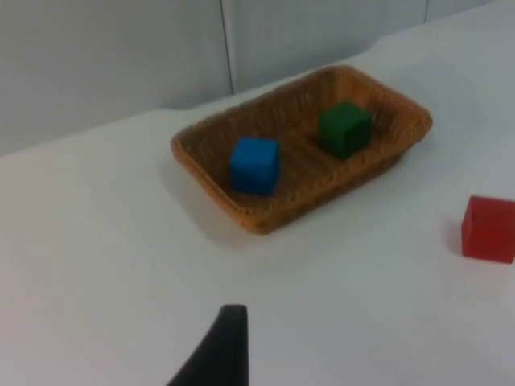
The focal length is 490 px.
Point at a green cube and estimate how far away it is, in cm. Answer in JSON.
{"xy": [346, 124], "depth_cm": 61.8}
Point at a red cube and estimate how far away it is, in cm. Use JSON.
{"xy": [488, 220], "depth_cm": 50.5}
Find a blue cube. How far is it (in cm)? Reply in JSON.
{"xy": [254, 158], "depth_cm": 58.0}
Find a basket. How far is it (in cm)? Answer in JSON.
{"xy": [283, 114], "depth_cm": 69.1}
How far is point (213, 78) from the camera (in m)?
0.80
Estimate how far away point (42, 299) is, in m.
0.52
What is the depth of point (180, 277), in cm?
53.5
